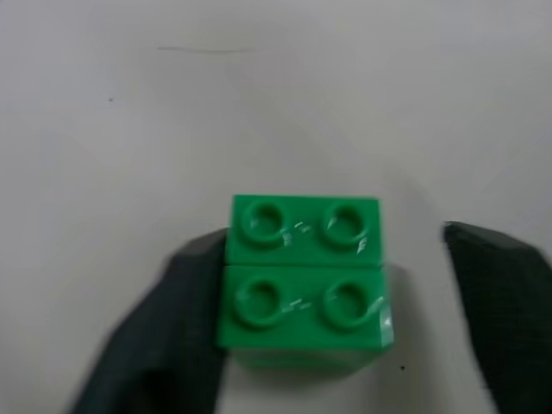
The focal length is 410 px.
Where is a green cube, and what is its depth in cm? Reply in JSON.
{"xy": [286, 316], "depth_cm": 8.2}
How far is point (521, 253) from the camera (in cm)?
7.8
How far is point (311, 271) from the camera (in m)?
0.086
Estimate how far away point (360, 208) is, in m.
0.092
